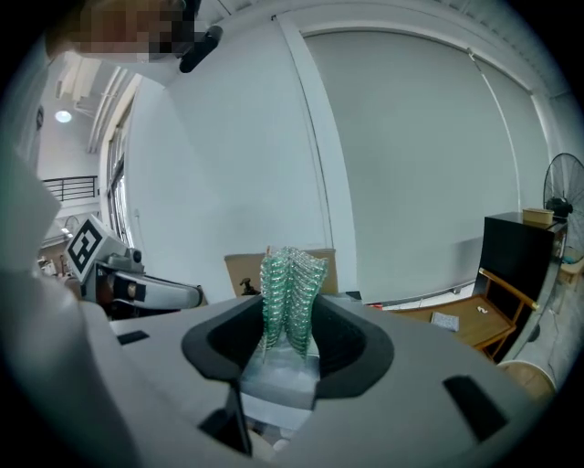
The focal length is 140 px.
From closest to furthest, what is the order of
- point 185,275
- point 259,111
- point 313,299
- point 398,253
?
1. point 313,299
2. point 259,111
3. point 398,253
4. point 185,275

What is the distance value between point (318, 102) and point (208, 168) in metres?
0.687

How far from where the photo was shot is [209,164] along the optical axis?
703mm

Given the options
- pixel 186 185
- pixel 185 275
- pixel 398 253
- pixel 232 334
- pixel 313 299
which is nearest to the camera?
pixel 232 334

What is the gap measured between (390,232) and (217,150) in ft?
3.567

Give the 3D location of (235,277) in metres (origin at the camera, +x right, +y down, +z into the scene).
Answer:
(-0.320, 0.279, 0.753)

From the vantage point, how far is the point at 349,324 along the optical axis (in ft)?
0.203

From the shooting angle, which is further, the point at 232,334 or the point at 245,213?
the point at 245,213

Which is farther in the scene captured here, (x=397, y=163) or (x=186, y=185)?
(x=186, y=185)

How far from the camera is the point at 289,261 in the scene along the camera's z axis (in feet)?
0.352

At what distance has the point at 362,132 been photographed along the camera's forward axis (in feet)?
2.023

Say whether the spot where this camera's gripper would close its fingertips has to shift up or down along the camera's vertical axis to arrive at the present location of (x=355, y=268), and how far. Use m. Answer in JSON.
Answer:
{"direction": "down", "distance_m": 0.119}

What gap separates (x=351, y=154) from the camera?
2.149 feet

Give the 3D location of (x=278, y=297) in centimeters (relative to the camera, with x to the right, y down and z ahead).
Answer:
(-0.9, 5.3, 10.1)

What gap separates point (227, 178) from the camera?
0.686 meters

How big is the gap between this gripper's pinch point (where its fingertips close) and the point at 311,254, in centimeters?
50.8

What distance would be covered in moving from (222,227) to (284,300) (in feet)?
2.450

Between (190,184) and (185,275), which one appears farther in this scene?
(185,275)

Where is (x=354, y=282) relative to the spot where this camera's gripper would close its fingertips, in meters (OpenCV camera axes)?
(0.303, 0.193, 0.474)

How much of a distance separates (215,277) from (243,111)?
1.022 metres

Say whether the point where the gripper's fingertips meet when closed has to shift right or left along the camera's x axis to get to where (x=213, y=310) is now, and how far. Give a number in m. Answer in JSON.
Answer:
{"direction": "left", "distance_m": 0.039}

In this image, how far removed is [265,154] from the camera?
61.8cm

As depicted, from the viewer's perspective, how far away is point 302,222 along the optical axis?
0.626 metres

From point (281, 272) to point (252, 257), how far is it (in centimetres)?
63.2

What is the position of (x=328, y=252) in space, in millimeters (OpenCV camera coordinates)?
(162, 99, 577)

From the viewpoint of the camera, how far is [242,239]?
71.6cm

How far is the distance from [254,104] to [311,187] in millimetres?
573
